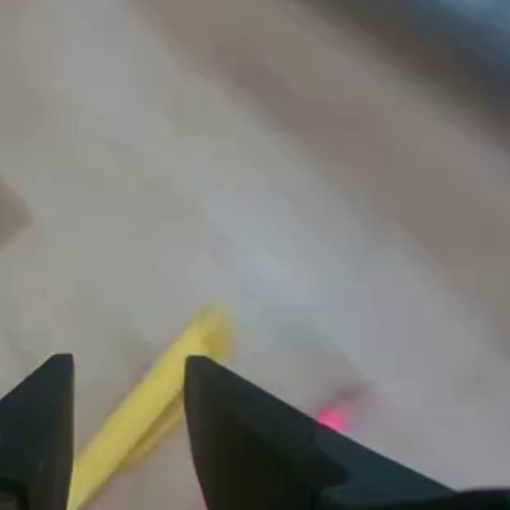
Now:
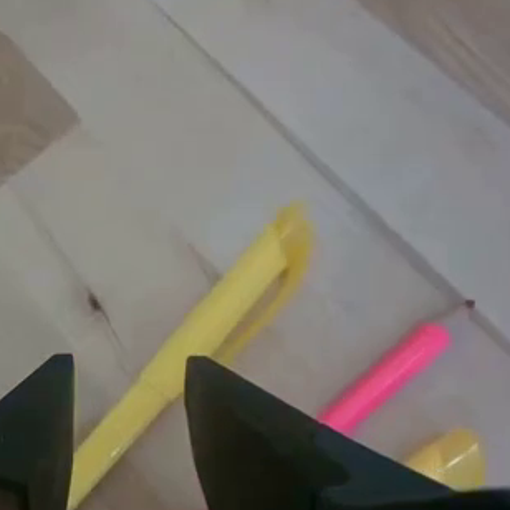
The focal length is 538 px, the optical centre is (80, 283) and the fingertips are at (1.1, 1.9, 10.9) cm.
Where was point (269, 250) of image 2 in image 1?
[192, 343]
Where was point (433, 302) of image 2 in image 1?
[340, 381]
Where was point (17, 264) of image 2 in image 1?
out of view
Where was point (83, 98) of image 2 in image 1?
[38, 200]
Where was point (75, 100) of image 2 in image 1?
[31, 201]
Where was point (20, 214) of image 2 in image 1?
out of view
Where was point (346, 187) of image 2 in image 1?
[266, 287]
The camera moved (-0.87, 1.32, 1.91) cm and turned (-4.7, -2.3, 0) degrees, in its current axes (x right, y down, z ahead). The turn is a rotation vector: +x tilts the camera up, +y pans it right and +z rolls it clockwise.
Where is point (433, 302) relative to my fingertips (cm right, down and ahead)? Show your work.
Match in image 1: (340, 381)
Lens distortion: small
Without the rotation = (340, 381) rotated by (4.7, 2.3, 0) degrees = (364, 337)
Parallax in x = 364 − 433 = -69 px
Pixels from centre = 364 − 80 = 284 px
Depth = (focal length × move right − pixels from centre × move ahead) ÷ parallax = (538 × (-0.87) − 284 × 1.91) ÷ (-69) = (-468.06 − 542.44) ÷ (-69) = -1010.5 ÷ (-69) = 14.6 cm
Right of the camera = (x − centre x) × depth ÷ focal length = (433 − 80) × 14.6 ÷ 538 = 9.6 cm
Down from the camera = (y − centre y) × depth ÷ focal length = (302 − 283) × 14.6 ÷ 538 = 0.5 cm
Offset = (right, down, depth) − fingertips = (9.6, 0.5, 14.6) − (1.1, 1.9, 10.9) = (8.5, -1.4, 3.7) cm
Is that point where the fingertips would close? no
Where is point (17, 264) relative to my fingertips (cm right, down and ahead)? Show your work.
Match in image 1: out of view, so can't triangulate
Depth by eye ≈ 16.5 cm
Right of the camera = (x − centre x) × depth ÷ focal length = (17 − 80) × 16.5 ÷ 538 = -1.9 cm
Down from the camera = (y − centre y) × depth ÷ focal length = (264 − 283) × 16.5 ÷ 538 = -0.6 cm
Offset = (right, down, depth) − fingertips = (-1.9, -0.6, 16.5) − (1.1, 1.9, 10.9) = (-3.0, -2.5, 5.6) cm
Is that point where the fingertips would close? no
